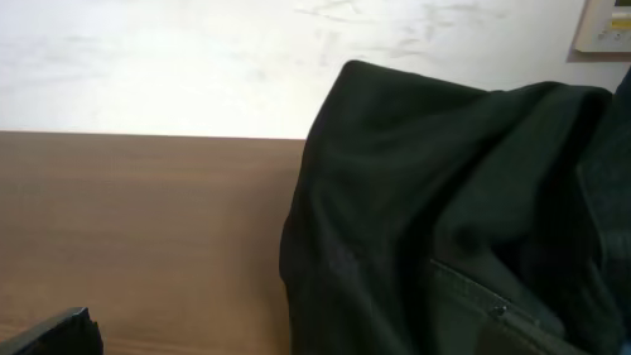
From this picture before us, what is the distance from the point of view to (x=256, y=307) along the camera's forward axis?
0.321m

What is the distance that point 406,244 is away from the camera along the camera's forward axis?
244 mm

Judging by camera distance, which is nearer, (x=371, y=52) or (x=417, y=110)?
(x=417, y=110)

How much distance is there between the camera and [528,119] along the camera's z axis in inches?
10.76

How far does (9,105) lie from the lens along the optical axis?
0.605m

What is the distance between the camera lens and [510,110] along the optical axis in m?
0.286

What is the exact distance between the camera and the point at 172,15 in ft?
1.799

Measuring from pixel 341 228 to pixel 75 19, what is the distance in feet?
1.746

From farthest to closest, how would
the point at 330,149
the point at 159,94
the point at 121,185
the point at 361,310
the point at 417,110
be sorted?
the point at 159,94 > the point at 121,185 > the point at 417,110 > the point at 330,149 > the point at 361,310

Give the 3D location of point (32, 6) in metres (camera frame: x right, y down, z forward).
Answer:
(-0.397, -0.239, 0.541)

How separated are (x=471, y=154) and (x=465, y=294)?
10.3 centimetres

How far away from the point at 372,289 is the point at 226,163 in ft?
1.191

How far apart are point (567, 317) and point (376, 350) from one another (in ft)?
0.311

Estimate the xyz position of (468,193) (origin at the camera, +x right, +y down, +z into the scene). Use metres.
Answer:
(0.088, 0.010, 0.243)

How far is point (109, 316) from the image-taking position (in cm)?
30.6

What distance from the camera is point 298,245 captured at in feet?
0.808

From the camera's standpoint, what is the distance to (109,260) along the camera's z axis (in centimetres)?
36.4

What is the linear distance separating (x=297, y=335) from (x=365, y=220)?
8.1cm

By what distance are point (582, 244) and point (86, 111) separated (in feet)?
2.114

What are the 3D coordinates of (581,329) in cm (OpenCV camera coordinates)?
(12.7, 7.3, 20.5)

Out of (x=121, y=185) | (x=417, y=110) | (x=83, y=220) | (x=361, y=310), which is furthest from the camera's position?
(x=121, y=185)

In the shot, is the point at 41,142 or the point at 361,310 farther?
the point at 41,142

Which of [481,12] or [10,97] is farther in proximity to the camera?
[10,97]
